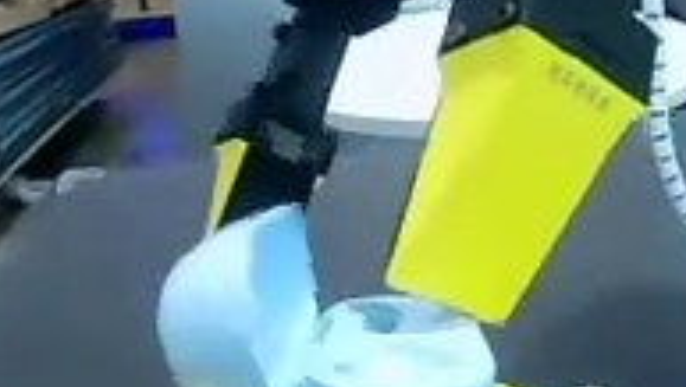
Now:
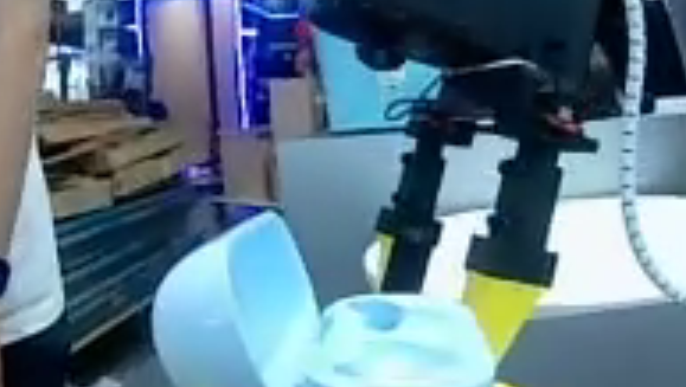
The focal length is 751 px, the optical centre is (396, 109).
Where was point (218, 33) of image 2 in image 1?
out of view
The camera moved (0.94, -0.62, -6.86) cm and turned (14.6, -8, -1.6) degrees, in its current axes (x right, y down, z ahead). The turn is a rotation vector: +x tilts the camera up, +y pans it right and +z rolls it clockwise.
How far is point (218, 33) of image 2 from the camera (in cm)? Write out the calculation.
Same point in image 1: out of view, so can't triangulate
Depth by eye ≈ 555.2 cm
